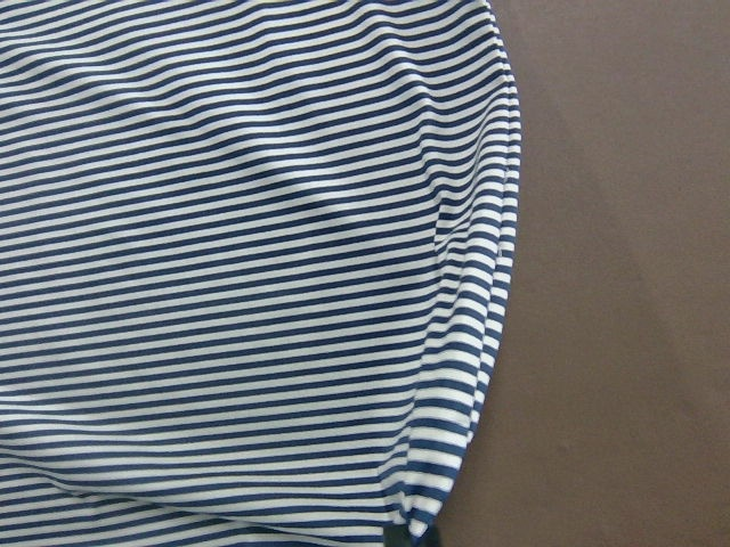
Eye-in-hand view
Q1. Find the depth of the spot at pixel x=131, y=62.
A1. That's 0.274 m.

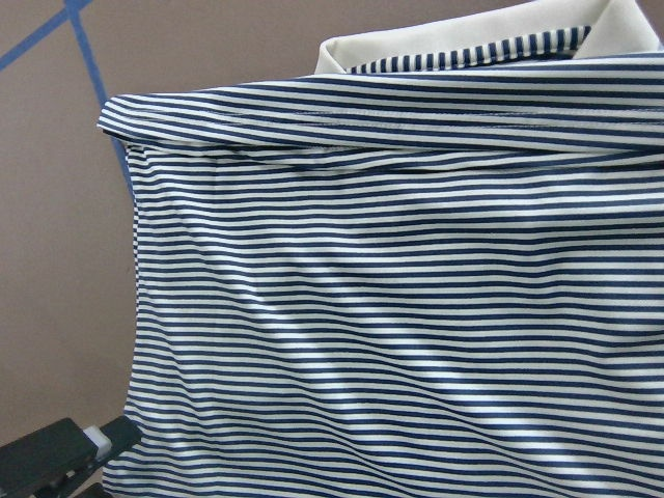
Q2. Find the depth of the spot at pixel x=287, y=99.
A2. That's 0.289 m.

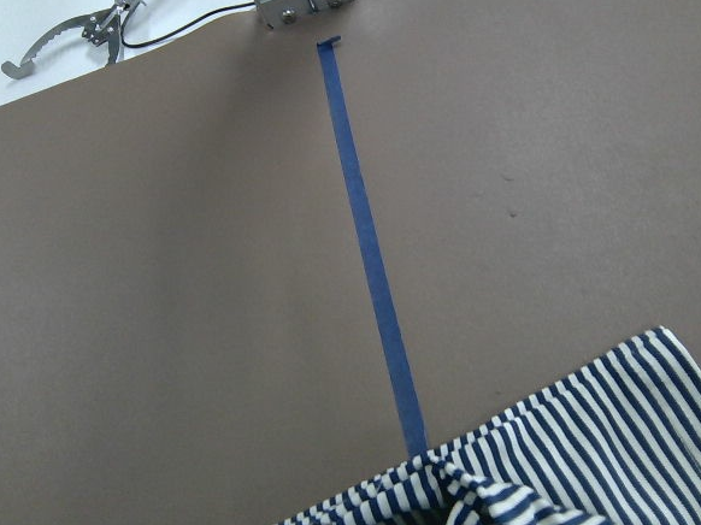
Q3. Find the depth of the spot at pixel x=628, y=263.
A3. That's 0.251 m.

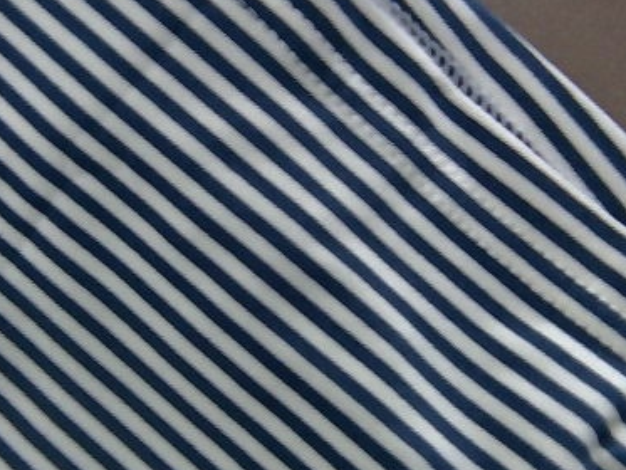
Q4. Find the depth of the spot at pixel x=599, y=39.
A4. That's 0.165 m.

